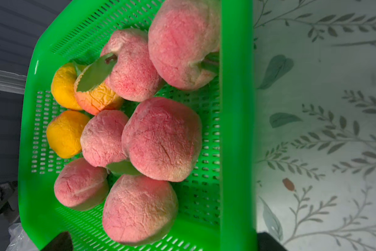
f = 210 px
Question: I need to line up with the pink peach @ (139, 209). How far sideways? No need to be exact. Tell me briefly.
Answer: 2cm to the left, roughly.

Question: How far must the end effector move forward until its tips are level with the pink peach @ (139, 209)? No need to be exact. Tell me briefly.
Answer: Around 5cm forward.

